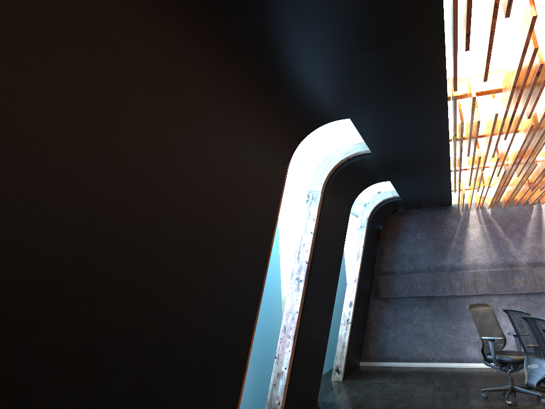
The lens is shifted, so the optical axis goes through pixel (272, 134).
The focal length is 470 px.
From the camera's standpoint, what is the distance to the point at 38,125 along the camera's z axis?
187 centimetres

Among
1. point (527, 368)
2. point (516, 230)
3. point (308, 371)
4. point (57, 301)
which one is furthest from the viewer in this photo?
point (516, 230)

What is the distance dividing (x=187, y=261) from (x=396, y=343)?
7.85 m

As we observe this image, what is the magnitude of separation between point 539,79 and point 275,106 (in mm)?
2024

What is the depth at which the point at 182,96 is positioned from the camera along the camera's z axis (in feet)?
9.08

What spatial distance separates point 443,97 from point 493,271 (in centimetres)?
661

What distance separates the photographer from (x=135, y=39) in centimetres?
232

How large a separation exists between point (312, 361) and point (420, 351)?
417cm

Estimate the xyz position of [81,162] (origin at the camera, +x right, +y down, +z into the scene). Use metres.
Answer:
(-0.86, 0.13, 2.10)

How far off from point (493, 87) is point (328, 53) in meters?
1.74

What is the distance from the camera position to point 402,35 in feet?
9.82

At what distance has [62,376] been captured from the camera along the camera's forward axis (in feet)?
7.01

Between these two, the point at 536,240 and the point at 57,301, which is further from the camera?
the point at 536,240

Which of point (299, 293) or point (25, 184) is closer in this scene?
point (25, 184)

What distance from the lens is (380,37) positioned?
3006 millimetres

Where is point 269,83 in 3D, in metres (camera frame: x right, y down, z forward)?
(-0.03, -0.37, 3.43)

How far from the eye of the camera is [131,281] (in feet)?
8.24

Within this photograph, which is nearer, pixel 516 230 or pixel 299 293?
pixel 299 293

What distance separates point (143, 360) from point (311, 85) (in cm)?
220

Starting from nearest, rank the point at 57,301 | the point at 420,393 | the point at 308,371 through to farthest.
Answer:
1. the point at 57,301
2. the point at 308,371
3. the point at 420,393

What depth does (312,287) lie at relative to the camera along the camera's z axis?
18.7 ft

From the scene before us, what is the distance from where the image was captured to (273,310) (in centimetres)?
686

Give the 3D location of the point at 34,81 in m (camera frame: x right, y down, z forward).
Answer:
(-0.94, -0.21, 1.84)
